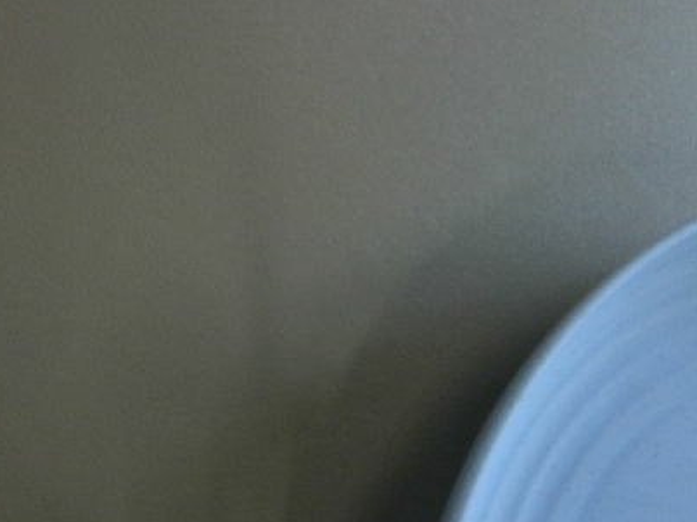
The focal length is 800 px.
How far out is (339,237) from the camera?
6.96 inches

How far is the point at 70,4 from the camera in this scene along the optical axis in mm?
161

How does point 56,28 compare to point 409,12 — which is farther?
point 409,12

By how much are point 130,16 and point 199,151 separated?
1.22 inches

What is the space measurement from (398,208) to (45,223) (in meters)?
0.076

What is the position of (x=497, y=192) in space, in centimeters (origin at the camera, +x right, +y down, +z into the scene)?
(3.5, -1.6, 19.1)

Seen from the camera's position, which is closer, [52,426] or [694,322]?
[52,426]

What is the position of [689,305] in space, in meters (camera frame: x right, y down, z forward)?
(0.080, 0.010, 0.194)

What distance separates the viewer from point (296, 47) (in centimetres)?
17.7

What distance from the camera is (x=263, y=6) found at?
0.575 ft

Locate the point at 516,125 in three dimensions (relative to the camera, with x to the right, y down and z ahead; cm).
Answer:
(4.0, -3.2, 19.4)

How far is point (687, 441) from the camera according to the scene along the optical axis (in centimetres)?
20.1

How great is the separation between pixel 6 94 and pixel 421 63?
9.1cm

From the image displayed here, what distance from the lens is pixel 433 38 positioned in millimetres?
188

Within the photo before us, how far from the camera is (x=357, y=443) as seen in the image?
0.174 meters

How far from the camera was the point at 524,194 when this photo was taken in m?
0.194

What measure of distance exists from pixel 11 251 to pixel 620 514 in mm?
149

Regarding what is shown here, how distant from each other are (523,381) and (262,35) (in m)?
0.091

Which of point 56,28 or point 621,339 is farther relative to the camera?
point 621,339

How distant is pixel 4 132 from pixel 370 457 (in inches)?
3.99

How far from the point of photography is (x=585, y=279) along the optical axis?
19.8 centimetres
